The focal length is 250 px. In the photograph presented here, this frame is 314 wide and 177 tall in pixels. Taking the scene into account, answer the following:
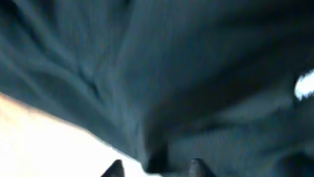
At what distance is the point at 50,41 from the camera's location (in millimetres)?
203

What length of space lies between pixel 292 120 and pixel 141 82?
0.10 m

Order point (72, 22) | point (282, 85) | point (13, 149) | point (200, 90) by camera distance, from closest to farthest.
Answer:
point (282, 85) < point (200, 90) < point (72, 22) < point (13, 149)

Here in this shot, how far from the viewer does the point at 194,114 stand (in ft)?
0.56

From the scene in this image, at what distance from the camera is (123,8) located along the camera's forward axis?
0.563ft

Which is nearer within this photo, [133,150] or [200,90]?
[200,90]

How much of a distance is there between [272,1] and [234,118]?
0.07m

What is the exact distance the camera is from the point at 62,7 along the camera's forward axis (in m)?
0.19

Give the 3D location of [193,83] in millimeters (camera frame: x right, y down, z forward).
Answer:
(25, -4, 167)

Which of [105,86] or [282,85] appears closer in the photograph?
[282,85]

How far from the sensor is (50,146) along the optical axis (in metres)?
0.25

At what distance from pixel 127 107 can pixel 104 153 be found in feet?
0.20

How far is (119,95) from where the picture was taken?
0.19 meters

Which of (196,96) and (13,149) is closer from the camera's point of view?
(196,96)

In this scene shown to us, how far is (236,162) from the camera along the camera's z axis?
0.548 ft

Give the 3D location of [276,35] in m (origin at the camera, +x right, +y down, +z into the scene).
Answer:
(0.069, -0.030, 0.140)

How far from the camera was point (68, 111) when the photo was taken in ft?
0.69

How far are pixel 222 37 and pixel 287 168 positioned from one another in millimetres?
93

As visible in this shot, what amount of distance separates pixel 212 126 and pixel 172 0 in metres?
0.09

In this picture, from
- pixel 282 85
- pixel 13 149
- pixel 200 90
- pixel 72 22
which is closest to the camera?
pixel 282 85

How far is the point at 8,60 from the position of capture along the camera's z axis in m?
0.22

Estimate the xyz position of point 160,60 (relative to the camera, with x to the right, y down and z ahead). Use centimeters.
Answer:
(0.2, -2.0, 17.3)

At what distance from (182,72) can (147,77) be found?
2.7cm
